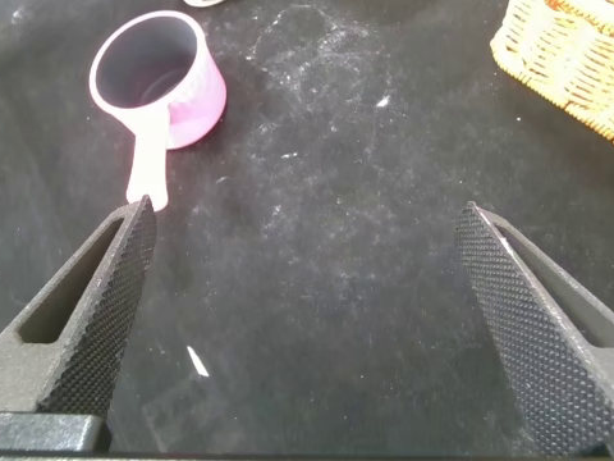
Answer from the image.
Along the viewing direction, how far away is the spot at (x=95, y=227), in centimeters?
approx. 30.3 cm
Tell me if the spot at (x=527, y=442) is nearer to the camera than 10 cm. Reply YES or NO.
NO
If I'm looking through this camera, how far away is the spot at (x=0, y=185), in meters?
approx. 0.339 m
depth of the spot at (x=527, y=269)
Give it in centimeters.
approx. 10.1 cm
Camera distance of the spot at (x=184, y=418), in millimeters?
approx. 240 mm
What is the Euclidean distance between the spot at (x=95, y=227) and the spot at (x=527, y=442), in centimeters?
approx. 30.2 cm
